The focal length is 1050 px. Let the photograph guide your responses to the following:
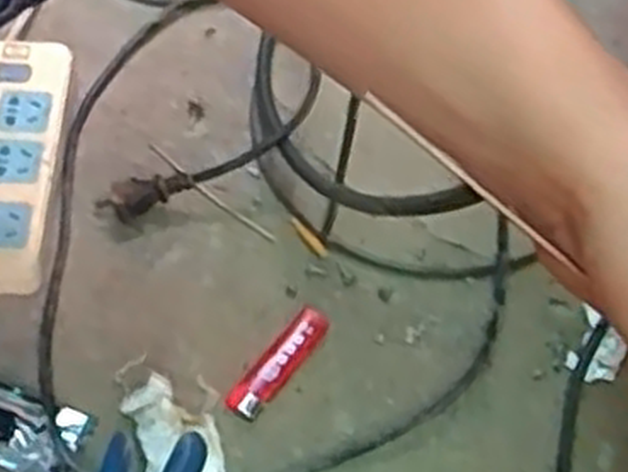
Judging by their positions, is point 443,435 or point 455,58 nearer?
point 455,58

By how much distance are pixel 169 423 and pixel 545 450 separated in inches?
9.02

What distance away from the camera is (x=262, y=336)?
0.67 m

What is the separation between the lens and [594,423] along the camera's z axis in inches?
25.75

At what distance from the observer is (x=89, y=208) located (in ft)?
2.30

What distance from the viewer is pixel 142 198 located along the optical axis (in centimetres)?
68.9

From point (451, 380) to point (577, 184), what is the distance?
1.329 feet

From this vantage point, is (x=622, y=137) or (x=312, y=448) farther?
(x=312, y=448)

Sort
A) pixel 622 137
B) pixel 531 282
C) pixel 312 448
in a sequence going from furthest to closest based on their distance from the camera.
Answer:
pixel 531 282
pixel 312 448
pixel 622 137

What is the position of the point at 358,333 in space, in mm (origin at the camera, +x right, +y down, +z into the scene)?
(29, 63, 676)

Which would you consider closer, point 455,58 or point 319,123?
point 455,58

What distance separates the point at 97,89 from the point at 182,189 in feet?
0.35

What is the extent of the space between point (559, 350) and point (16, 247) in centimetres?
35.0

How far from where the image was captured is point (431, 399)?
0.65m

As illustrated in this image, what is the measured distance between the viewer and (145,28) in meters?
0.79

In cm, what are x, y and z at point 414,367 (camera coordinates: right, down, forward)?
(6.4, 8.3, 66.3)

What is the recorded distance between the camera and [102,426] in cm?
62.7

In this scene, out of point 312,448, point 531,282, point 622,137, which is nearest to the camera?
point 622,137

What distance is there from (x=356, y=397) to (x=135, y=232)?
18.5 centimetres

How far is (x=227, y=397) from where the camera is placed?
2.115 feet

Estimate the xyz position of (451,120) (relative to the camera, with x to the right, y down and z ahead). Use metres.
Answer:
(0.038, -0.032, 0.291)

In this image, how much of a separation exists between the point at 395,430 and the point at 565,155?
0.40 m

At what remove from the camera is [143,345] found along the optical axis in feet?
2.16
